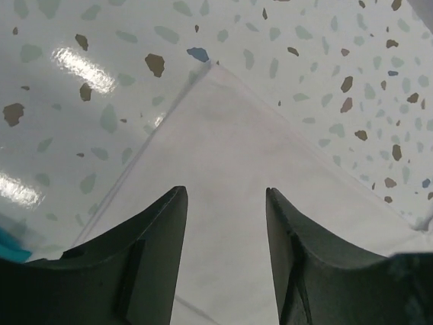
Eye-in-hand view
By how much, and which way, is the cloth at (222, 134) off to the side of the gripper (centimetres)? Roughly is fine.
Left by 1 centimeter.
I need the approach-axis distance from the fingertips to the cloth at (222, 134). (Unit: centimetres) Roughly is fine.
11 centimeters.
